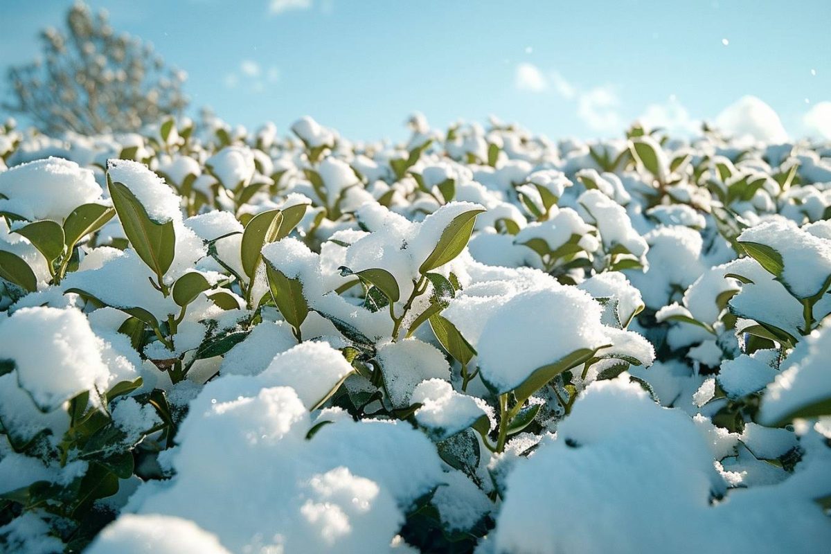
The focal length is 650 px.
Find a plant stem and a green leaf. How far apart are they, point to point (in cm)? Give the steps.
Plant stem: pixel (407, 305), depth ≈ 30.0 cm
Green leaf: pixel (144, 229), depth ≈ 28.3 cm
Difference across the image ≈ 11.9 cm
Depth difference = 30.0 - 28.3 = 1.7 cm
Total distance = √(difference across the image² + depth difference²) = √(11.9² + 1.7²) = 12.0 cm
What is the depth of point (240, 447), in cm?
21.5
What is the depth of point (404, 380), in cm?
28.2
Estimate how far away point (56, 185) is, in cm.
31.6
